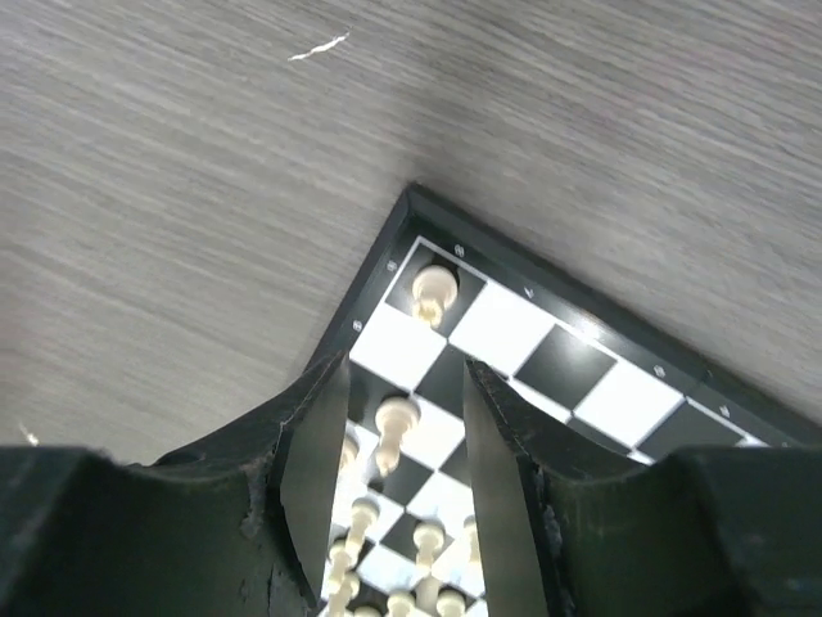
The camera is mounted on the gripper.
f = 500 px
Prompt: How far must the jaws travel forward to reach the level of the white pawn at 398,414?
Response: ~26 mm.

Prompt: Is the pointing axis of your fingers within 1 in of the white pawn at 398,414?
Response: No.

